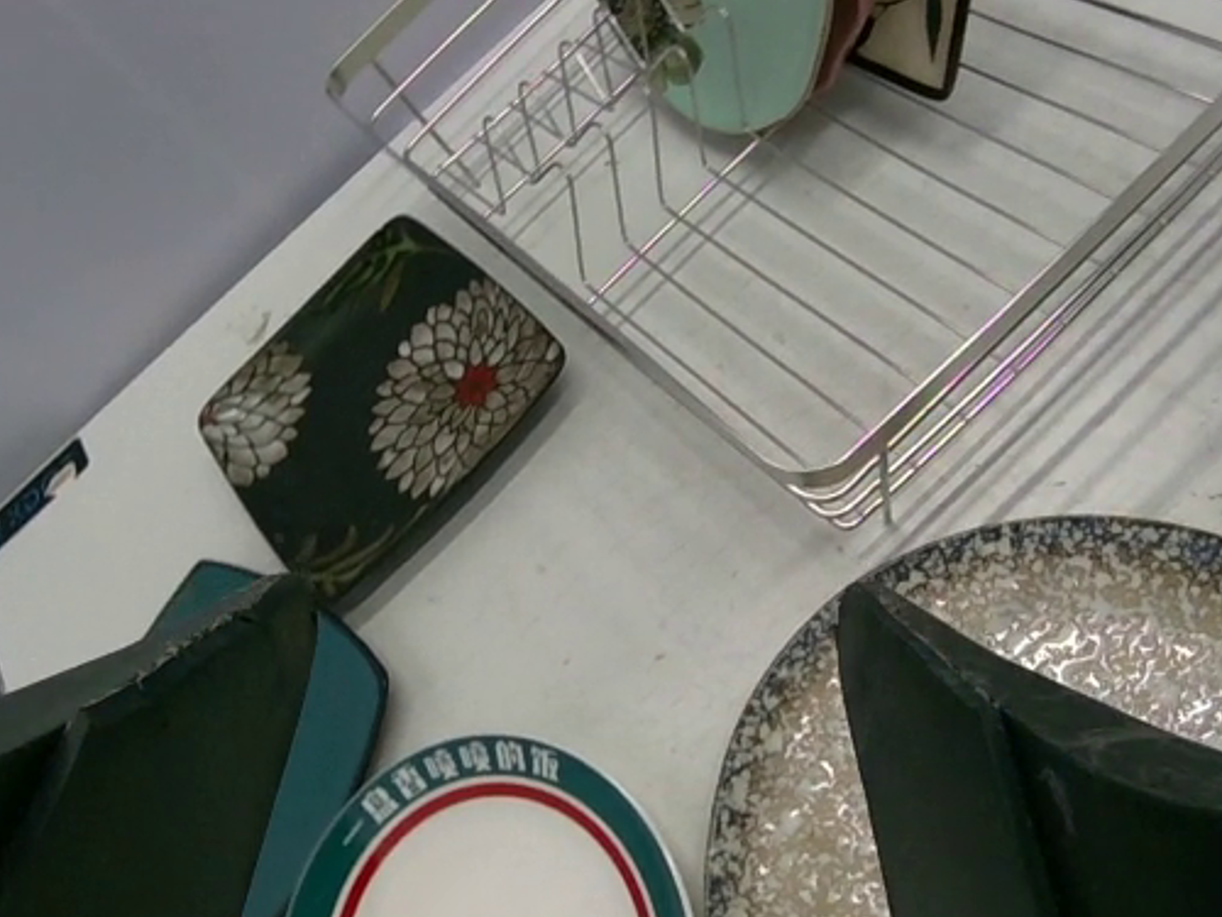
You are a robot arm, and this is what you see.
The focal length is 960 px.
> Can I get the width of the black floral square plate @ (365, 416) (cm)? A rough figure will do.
It's about 20 cm across.
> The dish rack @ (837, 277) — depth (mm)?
489 mm or so.
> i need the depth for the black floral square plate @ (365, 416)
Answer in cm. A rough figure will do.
Looks like 57 cm.
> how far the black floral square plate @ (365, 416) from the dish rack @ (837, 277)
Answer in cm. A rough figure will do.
28 cm
